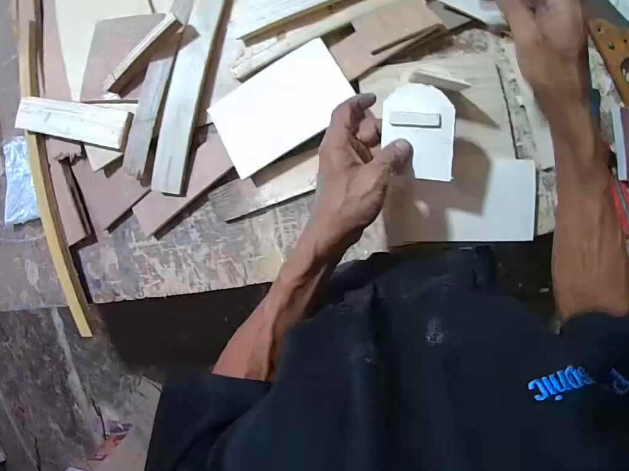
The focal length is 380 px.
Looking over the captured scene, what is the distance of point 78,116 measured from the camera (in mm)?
428

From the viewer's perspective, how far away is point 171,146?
0.437 metres

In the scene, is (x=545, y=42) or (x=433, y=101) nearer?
(x=545, y=42)

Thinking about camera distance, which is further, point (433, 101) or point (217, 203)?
point (217, 203)

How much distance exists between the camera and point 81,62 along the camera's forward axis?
1.406ft

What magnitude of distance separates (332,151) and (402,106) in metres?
0.083

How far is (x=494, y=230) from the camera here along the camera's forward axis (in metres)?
0.409

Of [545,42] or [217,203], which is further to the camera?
[217,203]

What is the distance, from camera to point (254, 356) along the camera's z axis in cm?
34.2

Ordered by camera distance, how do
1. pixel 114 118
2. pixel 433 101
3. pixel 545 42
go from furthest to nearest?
pixel 114 118, pixel 433 101, pixel 545 42

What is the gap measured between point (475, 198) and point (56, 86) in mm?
615

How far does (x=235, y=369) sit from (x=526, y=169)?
1.302 feet

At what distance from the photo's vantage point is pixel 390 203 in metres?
0.425

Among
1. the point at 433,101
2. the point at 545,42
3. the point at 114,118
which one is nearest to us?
the point at 545,42

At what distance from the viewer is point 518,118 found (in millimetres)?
407

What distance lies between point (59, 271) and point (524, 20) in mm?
663

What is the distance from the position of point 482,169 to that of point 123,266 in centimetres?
50.8

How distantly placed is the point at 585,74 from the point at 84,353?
2217 millimetres

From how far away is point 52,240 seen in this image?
0.486 m

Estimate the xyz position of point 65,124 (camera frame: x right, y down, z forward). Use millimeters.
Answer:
(-357, -153, 429)

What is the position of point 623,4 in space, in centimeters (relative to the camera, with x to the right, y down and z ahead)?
(47.9, -36.5, 34.7)

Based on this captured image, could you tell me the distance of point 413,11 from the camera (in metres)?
0.365

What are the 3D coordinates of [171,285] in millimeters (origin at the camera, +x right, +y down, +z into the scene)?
(-203, 72, 502)
